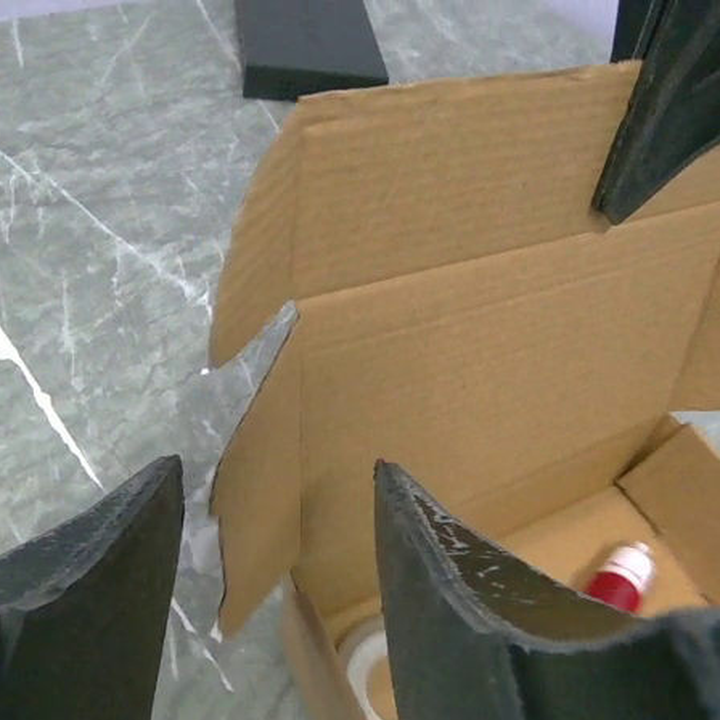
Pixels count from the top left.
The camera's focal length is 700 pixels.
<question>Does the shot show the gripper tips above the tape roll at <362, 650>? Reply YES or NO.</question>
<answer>YES</answer>
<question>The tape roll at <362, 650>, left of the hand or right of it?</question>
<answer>right</answer>
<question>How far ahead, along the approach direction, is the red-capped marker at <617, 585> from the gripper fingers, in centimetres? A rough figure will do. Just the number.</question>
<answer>3</answer>
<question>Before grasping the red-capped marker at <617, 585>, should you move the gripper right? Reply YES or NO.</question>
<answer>YES</answer>
